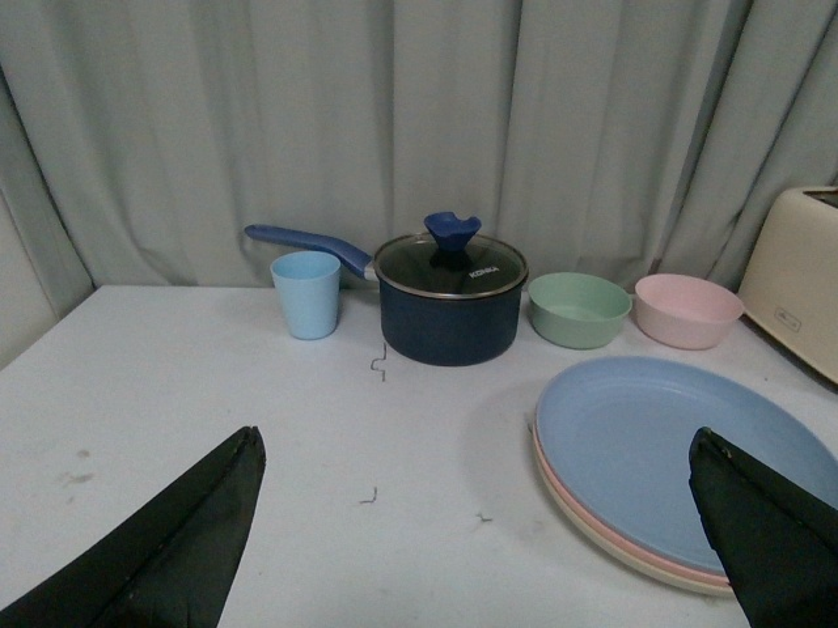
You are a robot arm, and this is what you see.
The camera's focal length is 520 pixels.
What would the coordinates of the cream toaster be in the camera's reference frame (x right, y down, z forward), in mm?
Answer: [417, -45, 581]
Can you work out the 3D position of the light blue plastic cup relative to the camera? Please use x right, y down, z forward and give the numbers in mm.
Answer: [-114, -39, 548]
